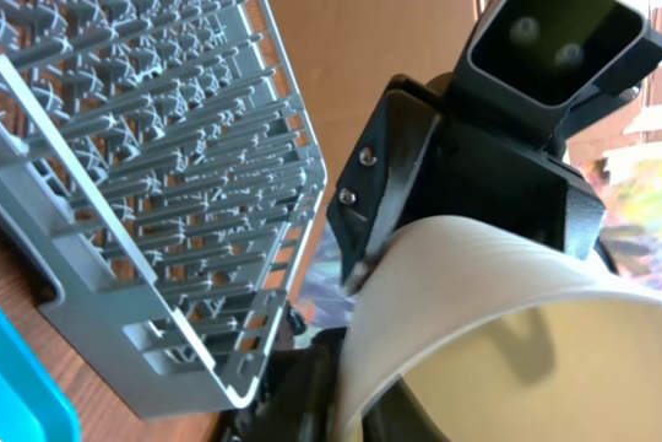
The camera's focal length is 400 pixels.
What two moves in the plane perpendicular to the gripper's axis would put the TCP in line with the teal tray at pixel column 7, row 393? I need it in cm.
Left: 22.7 cm, down: 14.8 cm.
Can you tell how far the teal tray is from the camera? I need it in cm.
26.5 cm.
